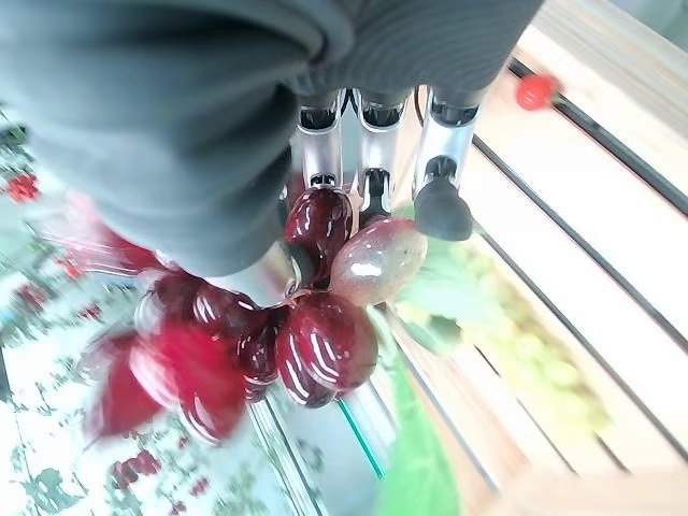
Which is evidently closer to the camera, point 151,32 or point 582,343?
point 151,32

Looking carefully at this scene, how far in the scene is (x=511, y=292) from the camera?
1.310 ft

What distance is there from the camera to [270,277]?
10.4 centimetres

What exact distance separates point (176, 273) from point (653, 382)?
41.2 cm

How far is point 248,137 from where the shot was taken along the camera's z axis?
0.186ft

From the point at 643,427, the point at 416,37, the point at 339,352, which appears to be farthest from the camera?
the point at 643,427

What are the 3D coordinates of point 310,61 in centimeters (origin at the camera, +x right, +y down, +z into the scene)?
(-0.3, -3.7, 5.9)

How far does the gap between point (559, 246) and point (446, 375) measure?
0.988 ft

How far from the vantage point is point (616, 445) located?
0.359 m

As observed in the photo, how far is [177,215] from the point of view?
62mm

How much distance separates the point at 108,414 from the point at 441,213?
0.147 meters

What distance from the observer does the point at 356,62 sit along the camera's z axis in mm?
70

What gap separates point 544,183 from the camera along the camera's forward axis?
13.05 inches

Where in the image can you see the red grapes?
[324, 344]

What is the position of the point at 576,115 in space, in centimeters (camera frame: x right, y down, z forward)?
(20.8, -13.4, 28.2)

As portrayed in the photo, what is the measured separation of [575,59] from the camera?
0.264 meters

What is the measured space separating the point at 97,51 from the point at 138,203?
0.98 inches

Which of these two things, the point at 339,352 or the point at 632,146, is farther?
the point at 632,146
